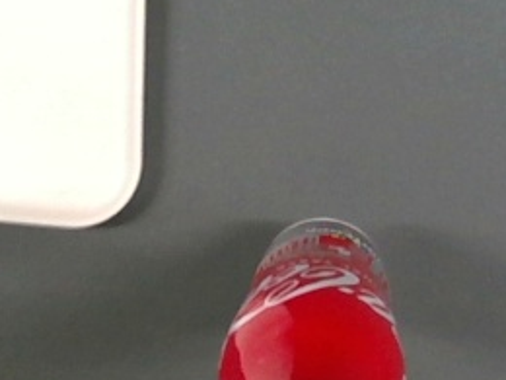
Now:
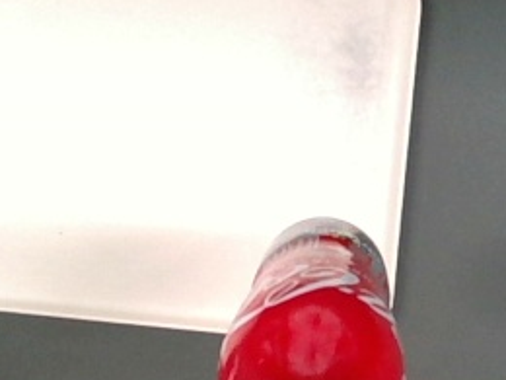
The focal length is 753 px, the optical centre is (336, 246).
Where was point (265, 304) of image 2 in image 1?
moved
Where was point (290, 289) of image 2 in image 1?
moved
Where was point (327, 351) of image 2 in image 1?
moved
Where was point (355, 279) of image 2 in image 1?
moved
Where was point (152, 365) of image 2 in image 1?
out of view
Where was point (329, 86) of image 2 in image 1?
out of view
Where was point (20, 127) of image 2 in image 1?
out of view
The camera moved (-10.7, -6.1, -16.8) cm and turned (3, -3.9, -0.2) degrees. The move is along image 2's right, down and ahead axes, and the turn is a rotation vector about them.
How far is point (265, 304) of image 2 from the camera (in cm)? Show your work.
In image 1: it moved, so can't triangulate
Depth: about 20.6 cm
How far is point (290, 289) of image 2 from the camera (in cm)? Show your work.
In image 1: it moved, so can't triangulate
Depth: about 21.2 cm
